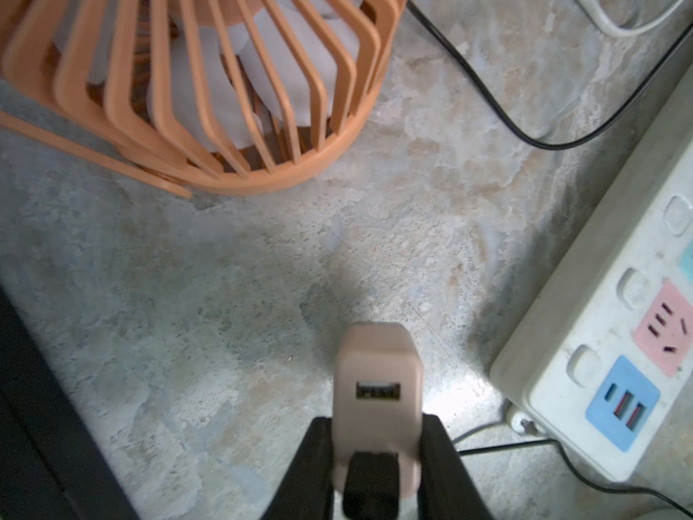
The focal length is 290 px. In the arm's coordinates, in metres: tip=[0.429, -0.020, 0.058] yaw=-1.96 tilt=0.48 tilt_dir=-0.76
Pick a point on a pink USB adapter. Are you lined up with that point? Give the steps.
Pink USB adapter: pixel (377, 373)
Where the gripper would land: (375, 427)
Offset right in the picture ~ -0.002 m
Offset up in the picture ~ 0.023 m
Picture right, in the arm's axes = (cos(yaw), sin(yaw)) = (cos(-1.96), sin(-1.96)) = (-0.379, -0.925)
Picture up, in the arm's axes = (-sin(yaw), cos(yaw)) = (0.925, -0.379)
Move = offset right * picture right + offset up * picture up = -0.002 * (-0.379, -0.925) + 0.023 * (0.925, -0.379) = (0.022, -0.007) m
New position = tip + move = (0.429, -0.020) + (0.022, -0.007) = (0.451, -0.027) m
Distance to move = sqrt(0.022**2 + (-0.007)**2) = 0.023 m
Lined up (within 0.02 m)? 0.023 >= 0.02, so no
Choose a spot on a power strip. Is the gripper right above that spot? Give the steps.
Power strip: pixel (562, 315)
Where the gripper would land: (375, 427)
Offset right in the picture ~ 0.092 m
Offset up in the picture ~ 0.026 m
Picture right, in the arm's axes = (cos(yaw), sin(yaw)) = (cos(-1.96), sin(-1.96)) = (-0.379, -0.925)
Picture up, in the arm's axes = (-sin(yaw), cos(yaw)) = (0.925, -0.379)
Move = offset right * picture right + offset up * picture up = 0.092 * (-0.379, -0.925) + 0.026 * (0.925, -0.379) = (-0.011, -0.095) m
New position = tip + move = (0.429, -0.020) + (-0.011, -0.095) = (0.418, -0.115) m
Distance to move = sqrt((-0.011)**2 + (-0.095)**2) = 0.096 m
Lined up (within 0.02 m)? 0.096 >= 0.02, so no
